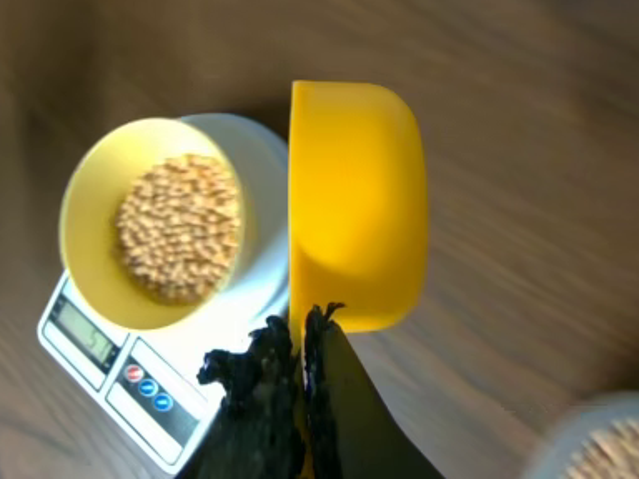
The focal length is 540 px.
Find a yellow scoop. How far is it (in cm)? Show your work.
Pixel: (356, 165)
Edge pixels: (358, 83), (358, 330)
Size in pixels = 330 - 83 = 247 px
Real size ~ 5.6 cm
Depth = focal length * real size / size in pixels = 540 * 5.6 / 247 = 12.2 cm
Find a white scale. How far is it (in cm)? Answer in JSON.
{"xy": [133, 370], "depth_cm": 36.1}
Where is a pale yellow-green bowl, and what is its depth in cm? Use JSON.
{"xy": [148, 140], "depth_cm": 32.4}
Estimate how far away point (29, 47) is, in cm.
46.7
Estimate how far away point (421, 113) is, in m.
0.339
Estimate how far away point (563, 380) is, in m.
0.290
